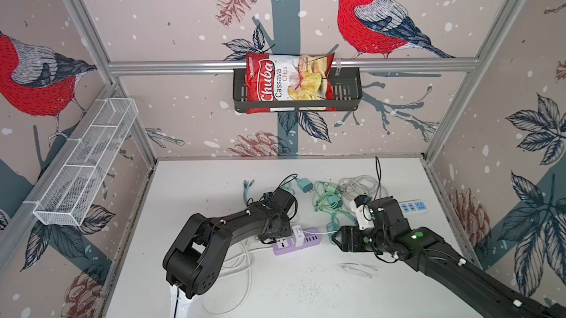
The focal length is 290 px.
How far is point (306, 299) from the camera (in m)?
0.86
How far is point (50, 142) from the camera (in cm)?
74.4
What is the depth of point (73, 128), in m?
0.82
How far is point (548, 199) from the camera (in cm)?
72.4
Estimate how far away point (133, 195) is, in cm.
118.5
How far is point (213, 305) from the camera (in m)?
0.84
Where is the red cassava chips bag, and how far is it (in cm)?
(275, 82), 90.8 cm
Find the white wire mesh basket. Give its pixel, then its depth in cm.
(66, 196), 72.2 cm
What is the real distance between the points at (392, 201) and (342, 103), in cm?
44.4
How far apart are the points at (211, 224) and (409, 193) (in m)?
0.85
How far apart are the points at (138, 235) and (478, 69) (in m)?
1.28
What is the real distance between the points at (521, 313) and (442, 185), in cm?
86.5
